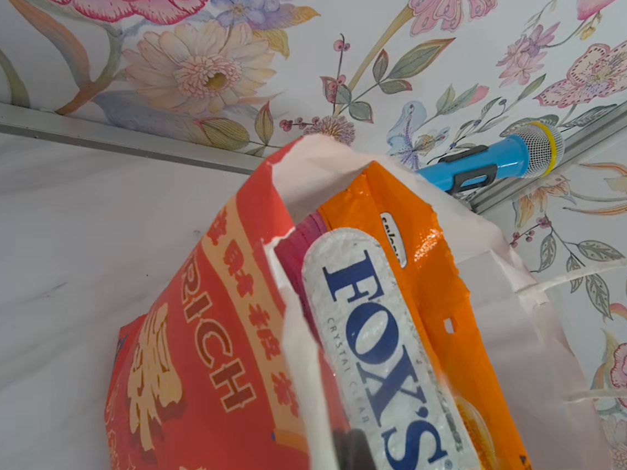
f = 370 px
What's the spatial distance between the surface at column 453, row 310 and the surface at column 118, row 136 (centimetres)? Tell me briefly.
38.3 cm or so.
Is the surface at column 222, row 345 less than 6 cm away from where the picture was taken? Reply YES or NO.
NO.
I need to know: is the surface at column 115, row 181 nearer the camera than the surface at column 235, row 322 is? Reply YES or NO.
NO.
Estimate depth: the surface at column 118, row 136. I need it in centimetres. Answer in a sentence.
Its depth is about 40.4 cm.
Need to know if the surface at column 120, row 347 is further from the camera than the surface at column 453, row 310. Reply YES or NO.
YES.
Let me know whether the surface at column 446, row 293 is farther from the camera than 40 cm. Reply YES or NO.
NO.
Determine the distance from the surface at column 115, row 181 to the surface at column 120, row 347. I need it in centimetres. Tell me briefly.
Around 15.4 cm.
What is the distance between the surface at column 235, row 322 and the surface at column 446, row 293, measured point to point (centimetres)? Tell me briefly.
~8.2 cm
